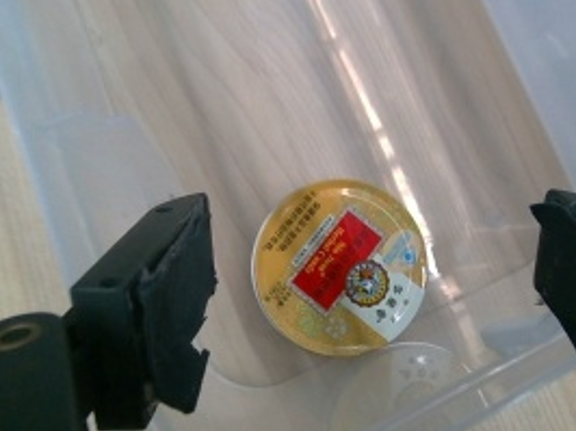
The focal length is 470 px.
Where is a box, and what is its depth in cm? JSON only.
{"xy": [204, 66], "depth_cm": 21.7}
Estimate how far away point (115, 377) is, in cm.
6.7
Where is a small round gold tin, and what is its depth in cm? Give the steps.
Position in the image: (338, 269)
Endpoints: (338, 180), (338, 354)
Apparent size = 354 - 180 = 174 px
Real size ≈ 6.7 cm
Depth = focal length · real size / apparent size = 470 · 6.7 / 174 = 18.1 cm
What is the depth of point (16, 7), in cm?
20.8
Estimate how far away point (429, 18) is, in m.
0.24
